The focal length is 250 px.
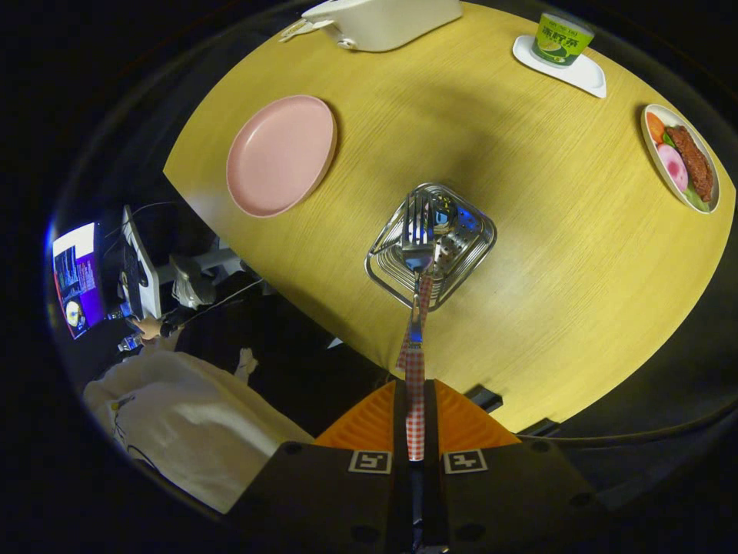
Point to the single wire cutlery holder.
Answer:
(452, 245)

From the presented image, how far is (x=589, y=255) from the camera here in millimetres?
206

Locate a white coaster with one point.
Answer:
(582, 73)

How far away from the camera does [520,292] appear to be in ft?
0.822

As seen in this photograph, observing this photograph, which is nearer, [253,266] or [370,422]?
[370,422]

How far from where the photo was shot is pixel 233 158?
315 millimetres

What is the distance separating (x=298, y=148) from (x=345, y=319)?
0.282m

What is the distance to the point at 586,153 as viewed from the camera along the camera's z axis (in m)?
0.172

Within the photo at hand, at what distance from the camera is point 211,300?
2.753ft

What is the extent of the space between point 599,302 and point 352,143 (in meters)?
0.384

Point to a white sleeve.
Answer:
(181, 419)

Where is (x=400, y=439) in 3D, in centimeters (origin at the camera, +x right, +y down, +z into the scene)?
(0.9, 7.3, 7.9)

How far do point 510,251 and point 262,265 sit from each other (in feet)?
1.177

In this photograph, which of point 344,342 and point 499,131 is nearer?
point 499,131

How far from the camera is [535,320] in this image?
9.91 inches

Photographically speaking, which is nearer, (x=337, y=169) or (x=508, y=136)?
(x=508, y=136)

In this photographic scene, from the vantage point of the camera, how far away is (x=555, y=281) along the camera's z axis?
23.0cm

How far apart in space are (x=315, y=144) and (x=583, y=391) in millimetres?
570

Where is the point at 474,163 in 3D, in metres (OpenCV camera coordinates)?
(0.107, -0.144, 0.230)

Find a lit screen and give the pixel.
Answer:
(76, 277)

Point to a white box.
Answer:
[381,21]

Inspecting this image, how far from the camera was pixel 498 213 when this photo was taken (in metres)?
0.236
